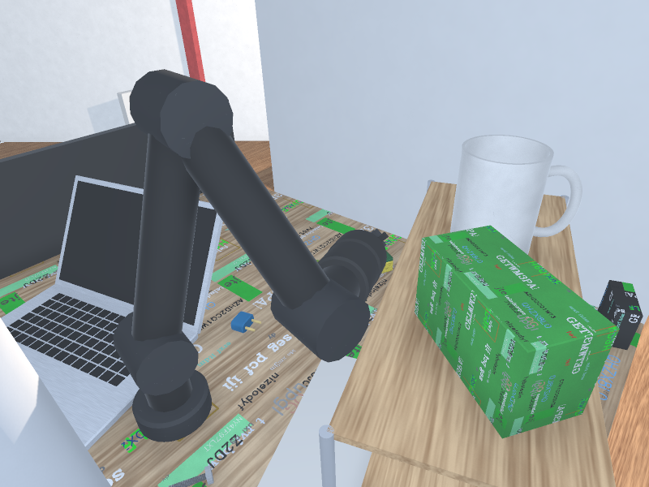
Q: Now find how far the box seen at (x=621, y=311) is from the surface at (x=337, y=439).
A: Approx. 52.3cm
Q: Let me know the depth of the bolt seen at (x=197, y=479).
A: Approx. 48.8cm
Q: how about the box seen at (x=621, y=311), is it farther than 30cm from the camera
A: Yep
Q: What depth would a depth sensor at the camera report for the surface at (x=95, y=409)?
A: Approx. 57.1cm
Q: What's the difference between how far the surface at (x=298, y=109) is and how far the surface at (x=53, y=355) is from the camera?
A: Approx. 52.4cm
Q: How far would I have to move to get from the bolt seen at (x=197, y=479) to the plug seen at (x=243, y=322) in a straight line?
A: Approx. 24.7cm
